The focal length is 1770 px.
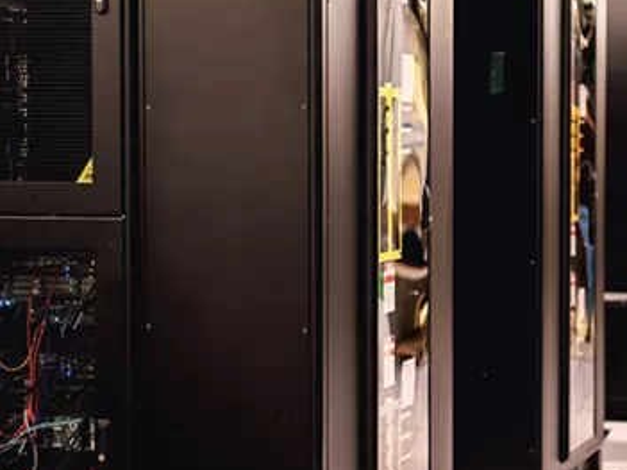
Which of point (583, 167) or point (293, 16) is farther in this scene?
point (583, 167)

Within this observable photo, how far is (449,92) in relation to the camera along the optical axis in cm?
525

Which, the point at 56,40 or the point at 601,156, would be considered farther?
the point at 601,156

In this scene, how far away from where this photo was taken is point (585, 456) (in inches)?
289

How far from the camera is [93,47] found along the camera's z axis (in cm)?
436

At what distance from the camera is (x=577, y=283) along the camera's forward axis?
23.7 ft

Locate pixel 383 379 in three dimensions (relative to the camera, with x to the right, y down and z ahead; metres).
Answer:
(0.18, 0.38, 4.69)

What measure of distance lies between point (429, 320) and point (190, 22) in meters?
1.25

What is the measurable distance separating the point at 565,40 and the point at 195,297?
9.40 feet

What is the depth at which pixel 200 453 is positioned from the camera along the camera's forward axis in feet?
14.3

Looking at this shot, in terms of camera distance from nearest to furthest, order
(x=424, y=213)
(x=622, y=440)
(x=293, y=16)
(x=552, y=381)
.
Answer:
(x=293, y=16)
(x=424, y=213)
(x=552, y=381)
(x=622, y=440)

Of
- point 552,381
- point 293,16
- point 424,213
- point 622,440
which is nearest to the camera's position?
point 293,16

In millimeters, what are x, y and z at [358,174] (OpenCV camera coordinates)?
(113, -154, 4481)

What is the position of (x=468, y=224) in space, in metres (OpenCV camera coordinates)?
(0.59, -0.04, 6.69)

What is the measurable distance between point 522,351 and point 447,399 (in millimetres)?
1449

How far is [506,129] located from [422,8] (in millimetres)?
1656

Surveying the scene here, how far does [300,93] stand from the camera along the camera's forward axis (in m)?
4.23

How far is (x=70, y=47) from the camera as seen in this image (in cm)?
441

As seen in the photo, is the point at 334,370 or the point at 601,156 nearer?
the point at 334,370

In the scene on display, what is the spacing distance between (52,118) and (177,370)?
701 mm

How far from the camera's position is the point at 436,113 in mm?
5149

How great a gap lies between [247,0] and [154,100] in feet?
1.12

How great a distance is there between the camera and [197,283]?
435 cm
